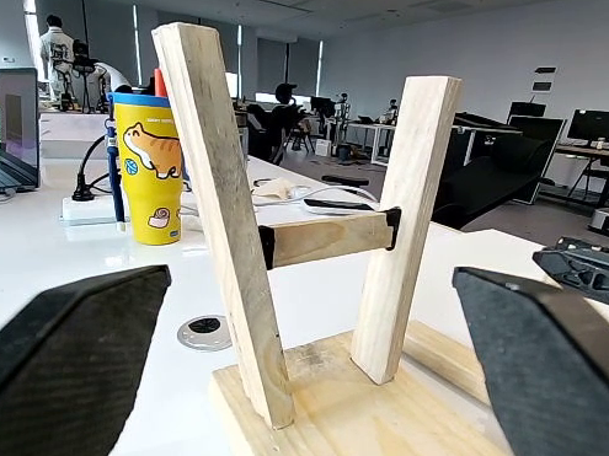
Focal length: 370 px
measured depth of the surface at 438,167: 0.26 meters
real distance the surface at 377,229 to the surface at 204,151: 0.13 meters
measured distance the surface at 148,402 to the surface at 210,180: 0.18 meters
